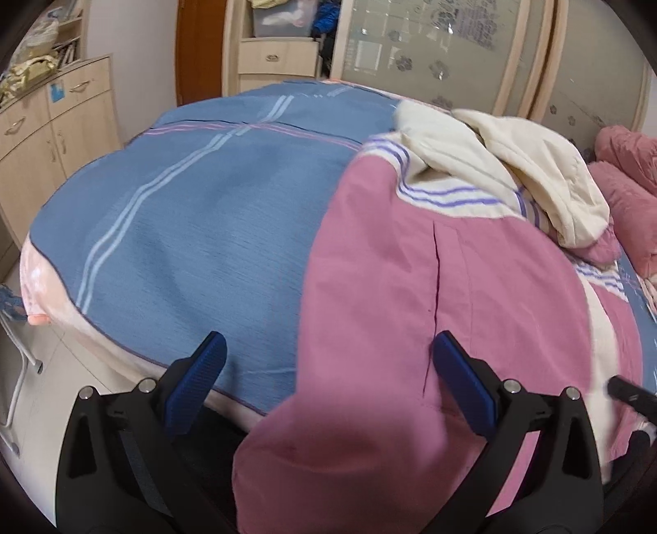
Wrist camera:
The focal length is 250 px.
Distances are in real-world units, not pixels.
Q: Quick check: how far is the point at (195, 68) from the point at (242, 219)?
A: 2.183 m
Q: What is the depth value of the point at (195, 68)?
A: 1.382 m
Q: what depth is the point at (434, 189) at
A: 0.228 m
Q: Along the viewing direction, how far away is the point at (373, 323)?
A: 0.118 m
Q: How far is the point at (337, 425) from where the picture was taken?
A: 0.084 m
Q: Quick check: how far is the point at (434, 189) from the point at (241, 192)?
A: 0.181 m
